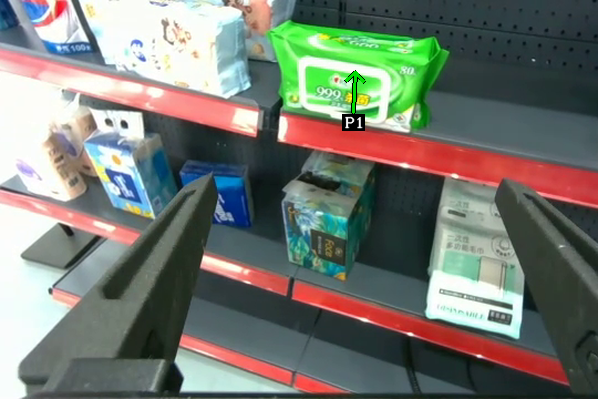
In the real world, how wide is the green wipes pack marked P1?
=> 10.9 cm.
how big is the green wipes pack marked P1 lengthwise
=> 18.7 cm.
